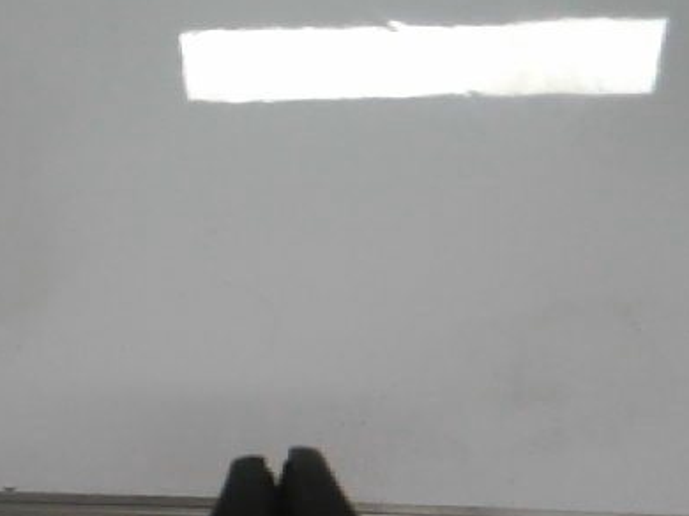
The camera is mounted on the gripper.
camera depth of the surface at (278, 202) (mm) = 257
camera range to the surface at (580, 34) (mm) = 272
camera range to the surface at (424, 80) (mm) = 268
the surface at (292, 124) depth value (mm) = 263
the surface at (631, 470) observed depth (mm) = 240
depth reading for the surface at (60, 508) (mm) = 234
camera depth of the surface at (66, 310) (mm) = 248
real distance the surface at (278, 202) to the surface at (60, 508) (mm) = 107
